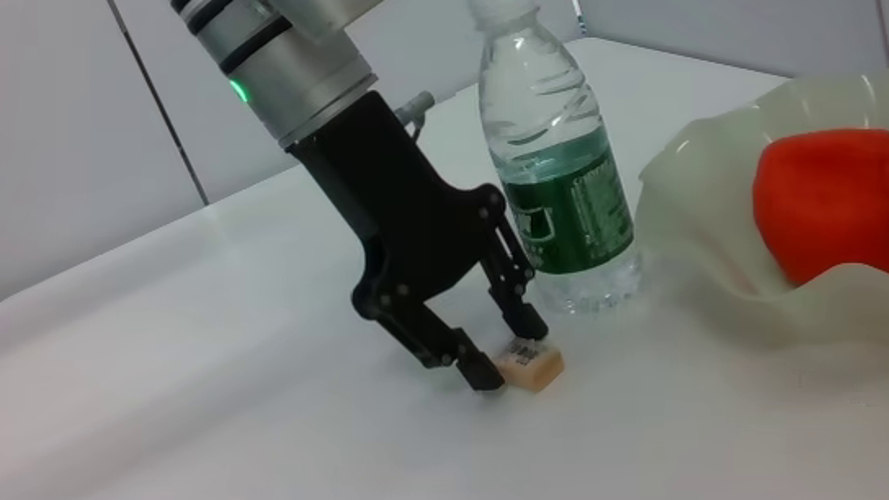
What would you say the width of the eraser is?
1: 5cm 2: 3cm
2
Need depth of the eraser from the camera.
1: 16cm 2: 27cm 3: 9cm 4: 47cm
4
